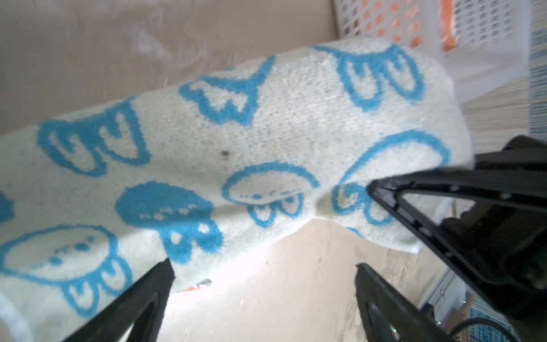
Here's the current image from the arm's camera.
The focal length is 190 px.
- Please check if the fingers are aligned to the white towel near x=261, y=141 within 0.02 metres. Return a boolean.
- False
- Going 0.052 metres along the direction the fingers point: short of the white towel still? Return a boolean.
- False
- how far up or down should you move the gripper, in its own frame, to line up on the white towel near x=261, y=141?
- 0.055 metres up
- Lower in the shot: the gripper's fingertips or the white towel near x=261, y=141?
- The gripper's fingertips
